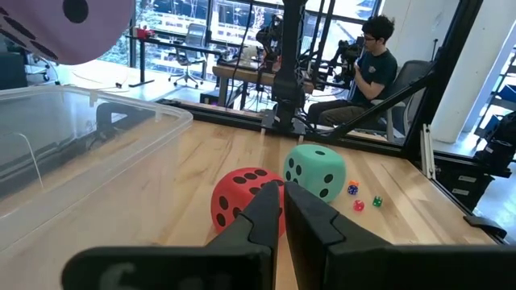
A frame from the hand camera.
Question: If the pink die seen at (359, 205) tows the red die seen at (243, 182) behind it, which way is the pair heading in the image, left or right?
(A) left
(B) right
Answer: B

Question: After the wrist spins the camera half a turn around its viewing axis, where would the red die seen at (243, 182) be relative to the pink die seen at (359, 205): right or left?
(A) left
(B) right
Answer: B

